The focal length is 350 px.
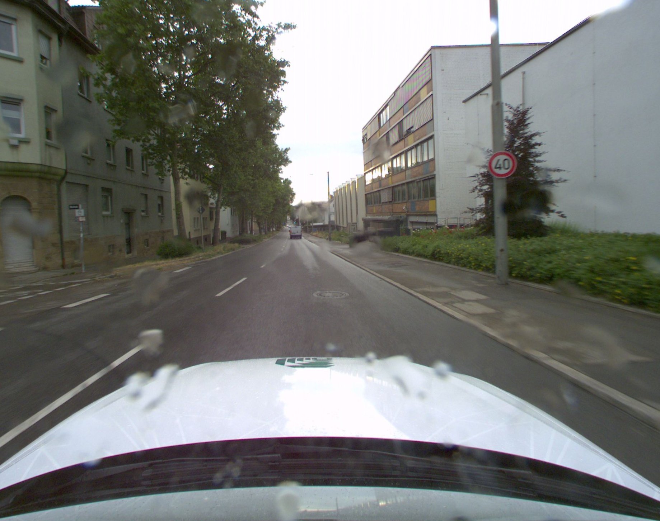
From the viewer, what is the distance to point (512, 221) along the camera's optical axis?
539 inches

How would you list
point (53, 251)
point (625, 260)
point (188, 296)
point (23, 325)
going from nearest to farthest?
point (23, 325) < point (625, 260) < point (188, 296) < point (53, 251)

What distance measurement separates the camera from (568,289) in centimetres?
740

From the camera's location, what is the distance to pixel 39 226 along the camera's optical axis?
13886 millimetres

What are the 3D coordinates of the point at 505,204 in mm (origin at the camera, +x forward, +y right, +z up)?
(13805, 6637, 2169)

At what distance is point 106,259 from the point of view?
19291mm

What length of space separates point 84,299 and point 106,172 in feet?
48.2

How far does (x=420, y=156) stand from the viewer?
32024mm

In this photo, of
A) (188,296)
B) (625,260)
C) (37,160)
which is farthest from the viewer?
(37,160)

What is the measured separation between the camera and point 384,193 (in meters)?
45.2

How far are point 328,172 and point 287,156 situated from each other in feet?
18.0

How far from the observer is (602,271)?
683cm

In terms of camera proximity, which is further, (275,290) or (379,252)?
(379,252)

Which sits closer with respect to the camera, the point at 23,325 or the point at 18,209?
the point at 23,325

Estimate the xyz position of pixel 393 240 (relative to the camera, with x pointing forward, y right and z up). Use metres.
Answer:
(19.78, 3.44, 1.13)

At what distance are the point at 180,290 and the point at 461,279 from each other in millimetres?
7255

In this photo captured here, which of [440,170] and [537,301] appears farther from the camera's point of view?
[440,170]

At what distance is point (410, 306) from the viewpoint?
673cm

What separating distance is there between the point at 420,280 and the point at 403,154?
101ft

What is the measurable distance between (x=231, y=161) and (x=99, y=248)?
9053 mm

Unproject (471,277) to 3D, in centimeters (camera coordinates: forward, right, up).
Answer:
(945, 360, -39)

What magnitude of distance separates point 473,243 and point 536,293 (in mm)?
4774

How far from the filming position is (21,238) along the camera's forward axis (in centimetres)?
1374
